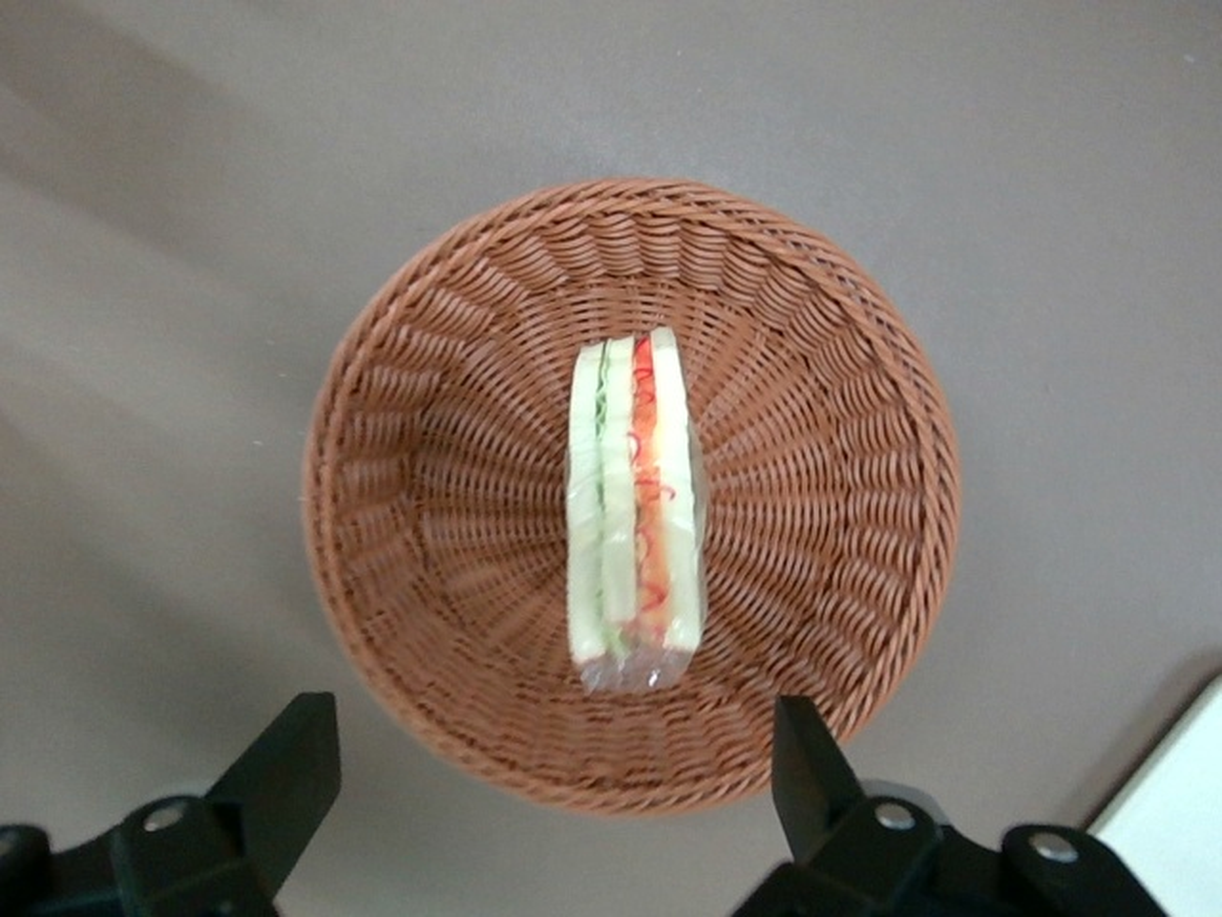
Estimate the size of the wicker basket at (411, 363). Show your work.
Real size ≈ 28.9 cm
Edges: (304, 496), (959, 496)
Size in the image = 959 − 304 = 655 px
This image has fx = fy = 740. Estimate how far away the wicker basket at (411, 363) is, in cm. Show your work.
Depth = focal length × real size ÷ size in the image = 740 × 28.9 ÷ 655 = 32.7 cm
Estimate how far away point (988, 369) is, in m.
0.367
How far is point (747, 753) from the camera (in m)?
0.356
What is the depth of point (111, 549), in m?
0.398
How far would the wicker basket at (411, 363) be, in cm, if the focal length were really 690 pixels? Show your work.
Depth = focal length × real size ÷ size in the image = 690 × 28.9 ÷ 655 = 30.4 cm
